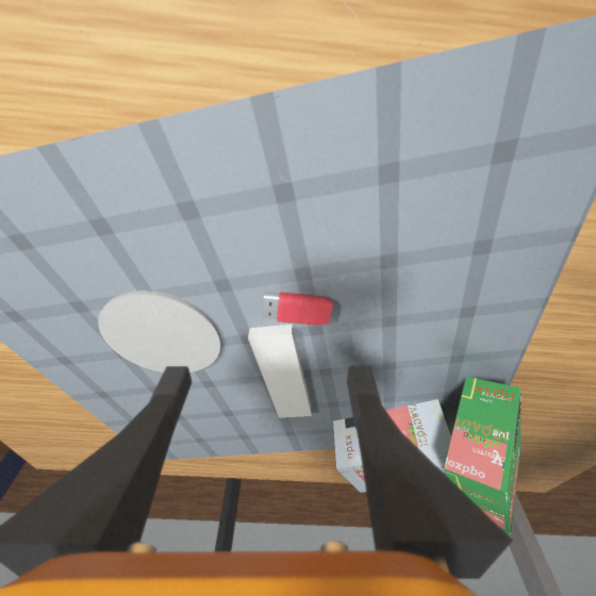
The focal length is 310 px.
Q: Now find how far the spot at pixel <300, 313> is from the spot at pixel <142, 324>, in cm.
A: 11.2
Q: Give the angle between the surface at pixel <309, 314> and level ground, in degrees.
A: 0
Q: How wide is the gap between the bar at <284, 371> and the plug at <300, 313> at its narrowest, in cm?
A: 0.8
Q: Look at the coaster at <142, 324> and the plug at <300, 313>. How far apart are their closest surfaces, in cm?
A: 3.8
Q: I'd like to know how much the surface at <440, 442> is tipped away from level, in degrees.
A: 90
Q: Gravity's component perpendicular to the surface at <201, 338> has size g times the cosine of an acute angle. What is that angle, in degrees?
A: 0
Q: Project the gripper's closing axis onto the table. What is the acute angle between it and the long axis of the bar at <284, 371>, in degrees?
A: 81
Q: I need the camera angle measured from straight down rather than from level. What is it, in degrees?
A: 41
